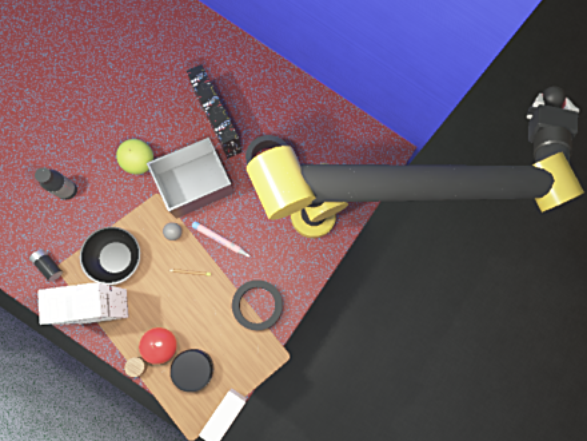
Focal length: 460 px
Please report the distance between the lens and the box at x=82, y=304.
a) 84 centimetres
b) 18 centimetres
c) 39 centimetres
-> a
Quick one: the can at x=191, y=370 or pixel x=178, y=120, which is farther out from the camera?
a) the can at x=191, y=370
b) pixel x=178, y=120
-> b
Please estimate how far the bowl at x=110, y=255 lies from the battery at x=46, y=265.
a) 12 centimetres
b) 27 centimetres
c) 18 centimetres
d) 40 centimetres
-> a
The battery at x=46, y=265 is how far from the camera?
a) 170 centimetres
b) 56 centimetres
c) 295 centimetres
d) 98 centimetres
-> d
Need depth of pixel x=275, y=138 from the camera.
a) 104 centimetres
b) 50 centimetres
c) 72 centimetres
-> a
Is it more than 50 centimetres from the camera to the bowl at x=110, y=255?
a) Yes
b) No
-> a
